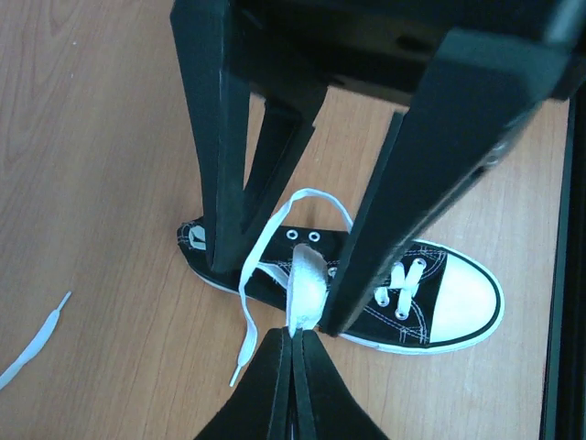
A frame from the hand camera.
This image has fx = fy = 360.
| the point at (573,269) camera range (inches) | 12 |
| the point at (311,235) camera range (inches) | 11 |
| the point at (381,174) camera range (inches) | 3 |
| the point at (58,219) camera range (inches) | 13 |
| the point at (100,335) camera range (inches) | 12 |
